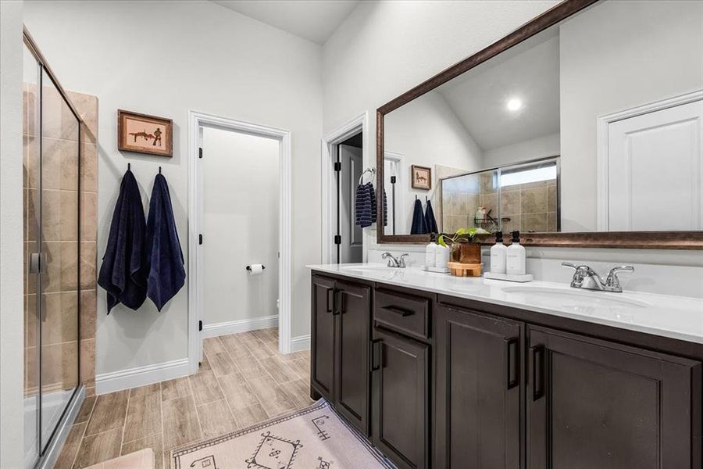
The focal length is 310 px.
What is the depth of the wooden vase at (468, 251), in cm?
160.0
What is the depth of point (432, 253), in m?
1.830
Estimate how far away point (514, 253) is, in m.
1.396
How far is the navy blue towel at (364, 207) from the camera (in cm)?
243.6
